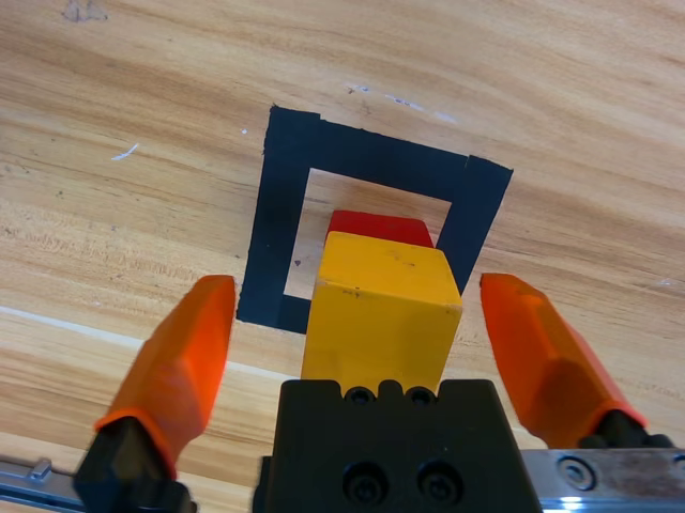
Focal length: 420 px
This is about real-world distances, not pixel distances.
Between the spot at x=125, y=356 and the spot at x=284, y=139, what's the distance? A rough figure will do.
around 15 cm
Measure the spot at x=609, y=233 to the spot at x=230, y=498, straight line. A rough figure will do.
around 26 cm
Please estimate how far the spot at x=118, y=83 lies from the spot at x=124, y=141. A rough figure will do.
around 2 cm
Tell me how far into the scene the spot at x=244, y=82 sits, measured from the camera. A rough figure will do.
around 17 cm
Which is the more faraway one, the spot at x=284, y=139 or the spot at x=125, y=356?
the spot at x=125, y=356
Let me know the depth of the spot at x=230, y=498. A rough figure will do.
around 26 cm
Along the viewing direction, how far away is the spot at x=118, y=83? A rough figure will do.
around 17 cm
